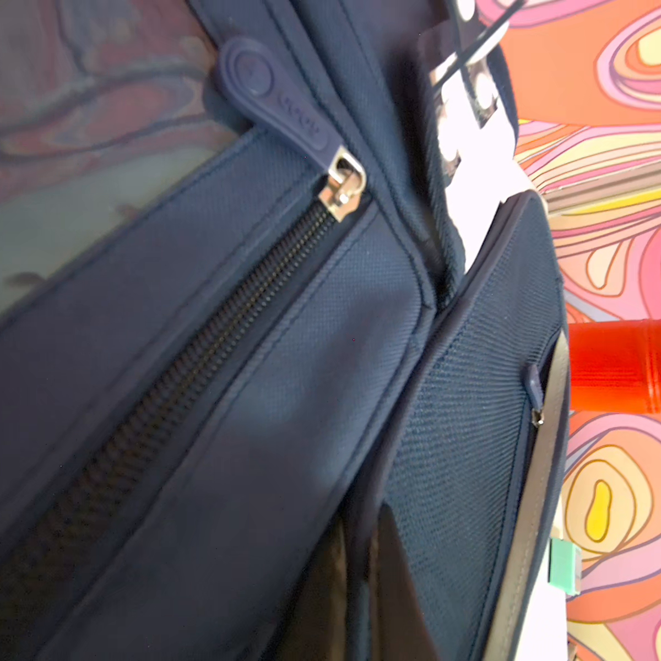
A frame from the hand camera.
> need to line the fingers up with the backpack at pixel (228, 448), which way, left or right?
Left
